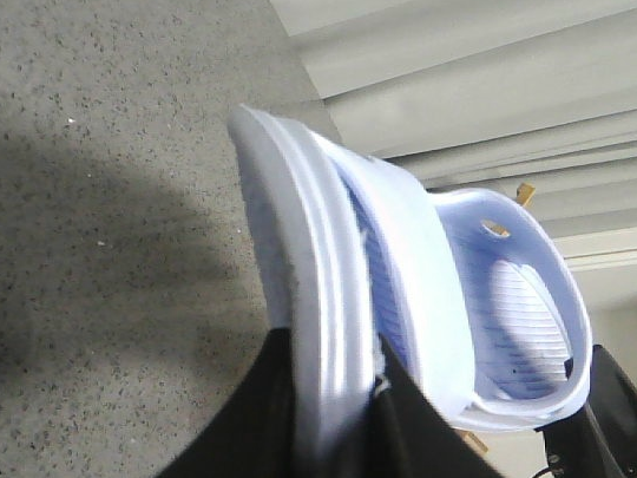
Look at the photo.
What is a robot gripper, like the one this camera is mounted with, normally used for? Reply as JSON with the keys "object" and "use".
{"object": "robot gripper", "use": "grasping and holding objects"}

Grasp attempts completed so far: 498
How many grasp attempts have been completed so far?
498 grasp attempts

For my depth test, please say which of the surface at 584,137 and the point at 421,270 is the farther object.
the surface at 584,137

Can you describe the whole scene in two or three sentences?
A smooth, pale object with curved edges fills the middle and right of the view, with its nearest part out of focus. A grey-brown speckled surface covers the left side, and light grey curved bands run across the upper right. Small orange bits and a dark part show near the right side.

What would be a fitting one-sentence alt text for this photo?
A pale, curved object with a bluish tint is seen close up above a speckled surface.

